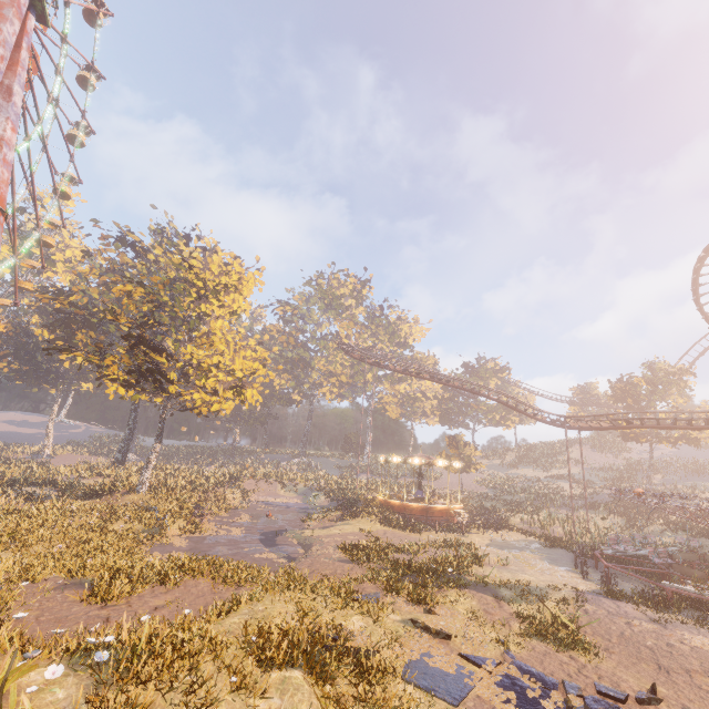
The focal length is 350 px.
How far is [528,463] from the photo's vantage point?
209ft

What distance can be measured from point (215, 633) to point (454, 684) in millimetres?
5486

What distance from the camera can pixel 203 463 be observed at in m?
63.0

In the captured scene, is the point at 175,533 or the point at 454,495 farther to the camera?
the point at 454,495

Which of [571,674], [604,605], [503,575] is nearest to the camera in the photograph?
[571,674]

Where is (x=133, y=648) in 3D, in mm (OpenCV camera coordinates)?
(-4172, 5552, 6691)

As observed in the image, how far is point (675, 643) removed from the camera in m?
10.3

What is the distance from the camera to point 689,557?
18.7 m

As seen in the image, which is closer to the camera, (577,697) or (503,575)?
(577,697)

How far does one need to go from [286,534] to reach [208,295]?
17.4 m

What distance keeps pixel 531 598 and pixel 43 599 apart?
51.6 feet

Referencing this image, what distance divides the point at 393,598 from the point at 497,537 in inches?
660

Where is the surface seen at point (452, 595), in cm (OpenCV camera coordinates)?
(357, 878, 1292)

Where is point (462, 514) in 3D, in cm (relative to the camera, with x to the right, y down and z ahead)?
(945, 1400, 3100)

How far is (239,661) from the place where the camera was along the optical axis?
7.04m

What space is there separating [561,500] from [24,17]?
5637cm

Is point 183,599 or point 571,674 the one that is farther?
point 183,599

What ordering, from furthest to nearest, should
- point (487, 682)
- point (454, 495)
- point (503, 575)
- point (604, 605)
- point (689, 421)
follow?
point (454, 495) > point (689, 421) > point (503, 575) > point (604, 605) > point (487, 682)

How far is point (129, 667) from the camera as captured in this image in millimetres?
6508

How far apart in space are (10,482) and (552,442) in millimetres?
82229

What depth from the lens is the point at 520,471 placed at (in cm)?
5994

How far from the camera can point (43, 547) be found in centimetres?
1486

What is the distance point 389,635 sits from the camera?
990 cm
